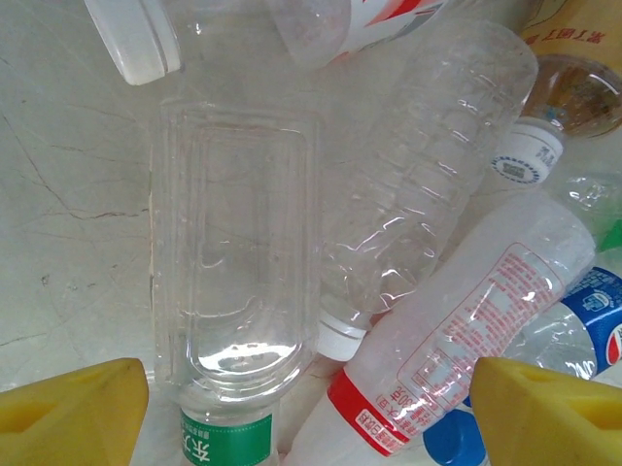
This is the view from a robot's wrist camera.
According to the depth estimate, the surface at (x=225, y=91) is 167 millimetres from the camera.
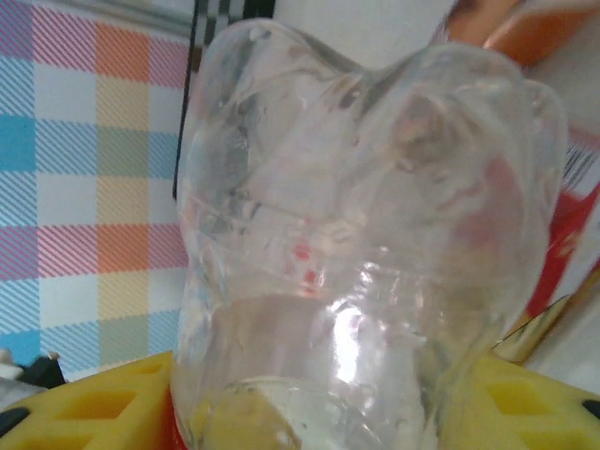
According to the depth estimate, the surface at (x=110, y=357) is 680 millimetres from the camera.
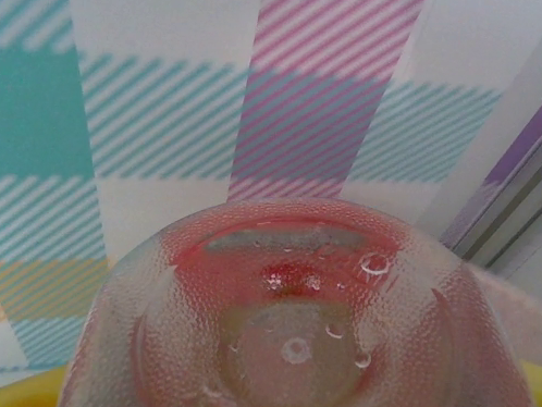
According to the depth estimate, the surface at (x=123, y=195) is 292 millimetres from the camera.
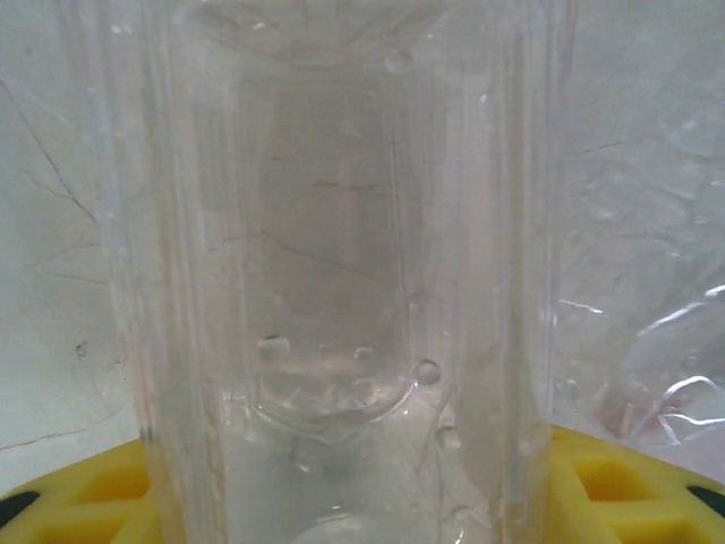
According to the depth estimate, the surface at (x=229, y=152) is 105 millimetres from the camera.
